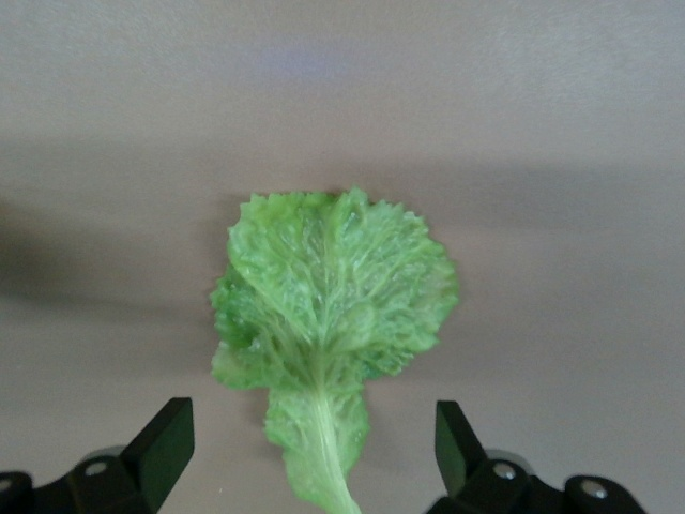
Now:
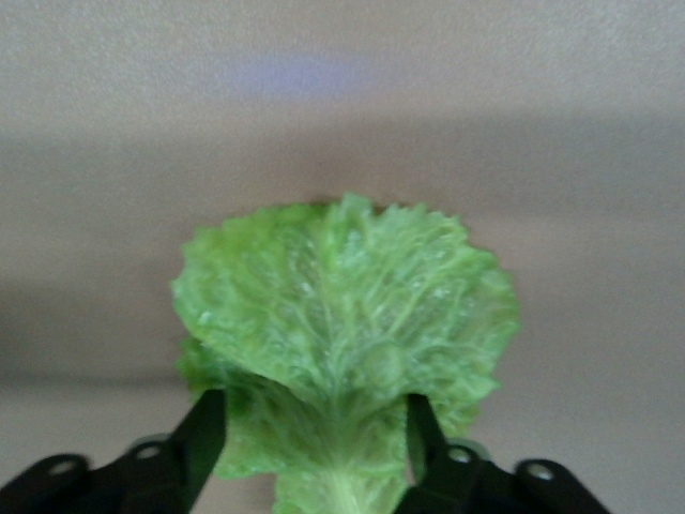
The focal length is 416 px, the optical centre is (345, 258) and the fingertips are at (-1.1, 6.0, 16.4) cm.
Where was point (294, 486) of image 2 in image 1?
[283, 398]
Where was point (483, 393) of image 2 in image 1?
[428, 346]
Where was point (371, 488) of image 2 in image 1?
[338, 402]
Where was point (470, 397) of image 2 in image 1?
[419, 348]
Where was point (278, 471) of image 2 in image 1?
[273, 386]
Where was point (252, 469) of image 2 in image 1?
[254, 383]
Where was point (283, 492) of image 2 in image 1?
[274, 401]
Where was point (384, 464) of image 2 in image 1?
[349, 386]
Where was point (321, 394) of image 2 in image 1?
[314, 333]
